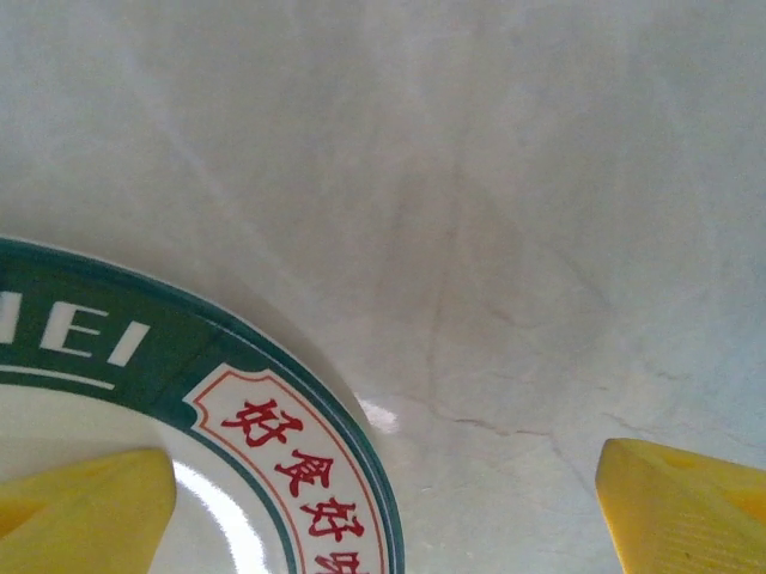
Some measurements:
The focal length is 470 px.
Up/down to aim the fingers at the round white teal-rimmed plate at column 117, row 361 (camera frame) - Up
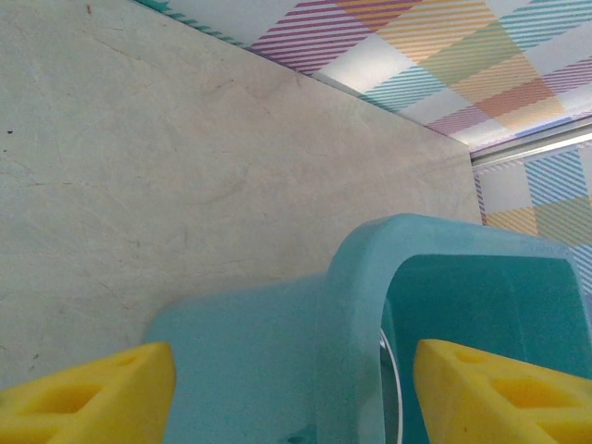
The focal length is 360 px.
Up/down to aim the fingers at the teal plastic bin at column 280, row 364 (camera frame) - Down
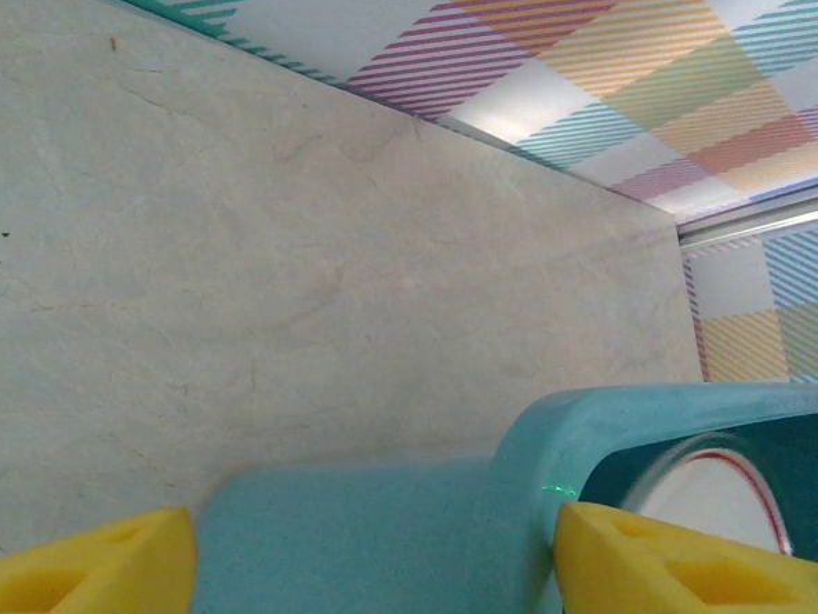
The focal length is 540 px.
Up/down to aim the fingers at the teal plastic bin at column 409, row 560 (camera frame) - Down
